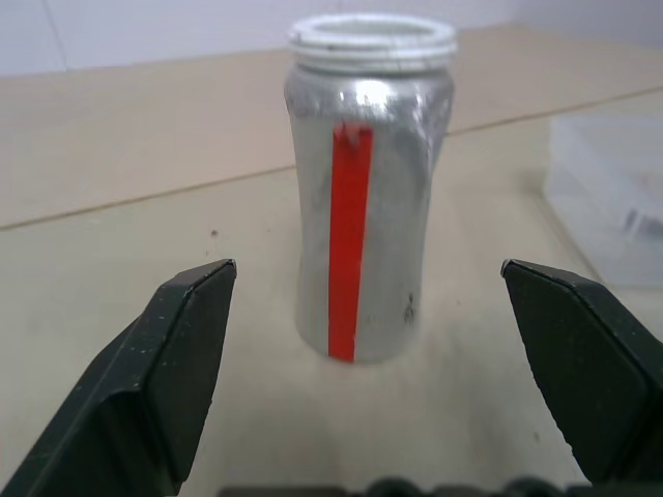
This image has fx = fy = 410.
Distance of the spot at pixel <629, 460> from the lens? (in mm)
roughly 64 millimeters
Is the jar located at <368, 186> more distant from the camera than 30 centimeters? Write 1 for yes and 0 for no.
0
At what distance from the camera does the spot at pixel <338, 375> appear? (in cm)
roughly 16.7 centimeters
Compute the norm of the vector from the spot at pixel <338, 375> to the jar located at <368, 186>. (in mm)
roughly 85 millimeters
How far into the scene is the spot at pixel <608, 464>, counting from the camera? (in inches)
roughly 2.6 inches
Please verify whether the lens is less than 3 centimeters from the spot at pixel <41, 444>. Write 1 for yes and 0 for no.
0
